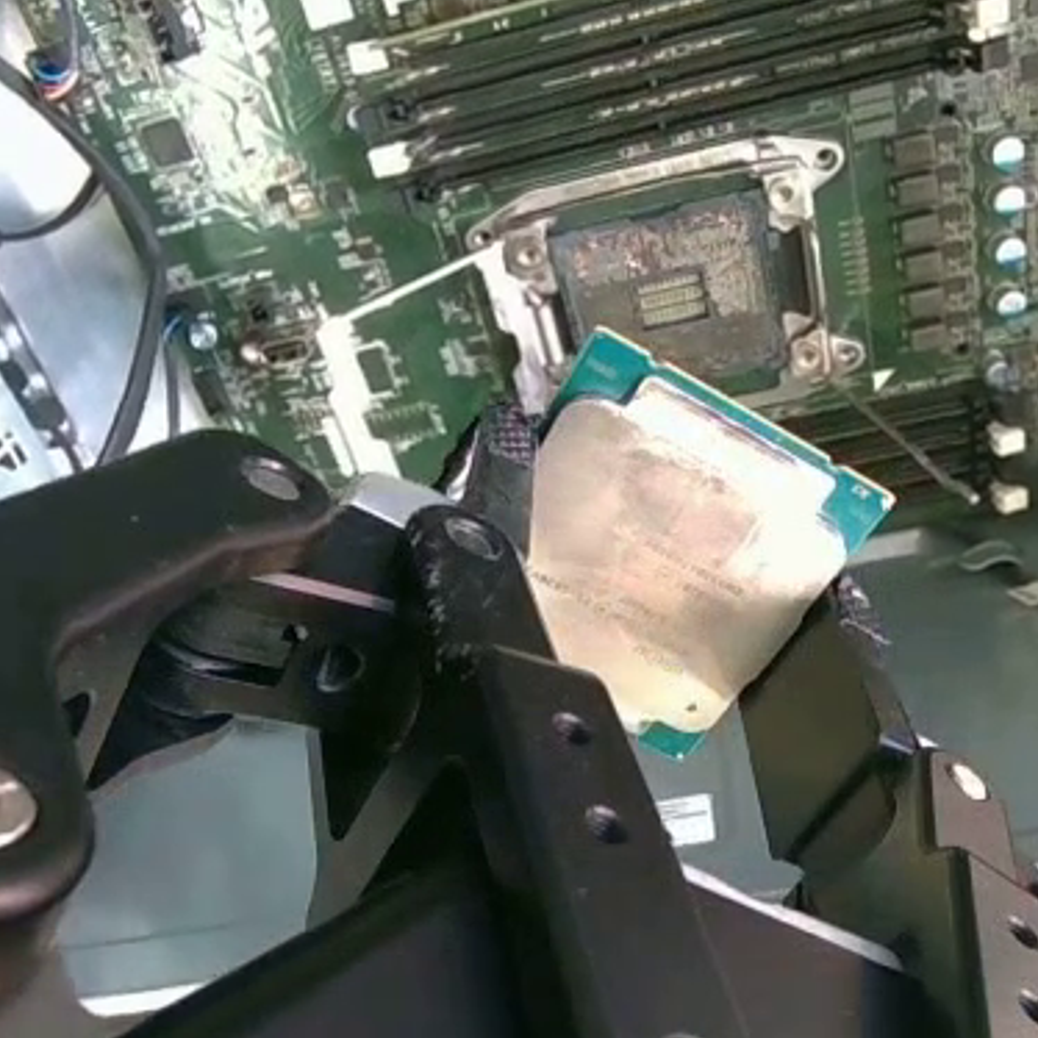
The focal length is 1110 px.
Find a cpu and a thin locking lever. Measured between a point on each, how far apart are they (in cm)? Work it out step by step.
Cpu: at (675, 575), depth ≈ 14.5 cm
Thin locking lever: at (928, 464), depth ≈ 33.5 cm
Offset in the image plane ≈ 10.1 cm
Depth offset = 33.5 − 14.5 = 19.0 cm
Distance = √(offset in the image plane² + depth offset²) = √(10.1² + 19.0²) = 21.5 cm
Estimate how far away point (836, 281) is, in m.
0.31
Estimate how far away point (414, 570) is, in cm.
10.7
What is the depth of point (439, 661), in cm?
9.4
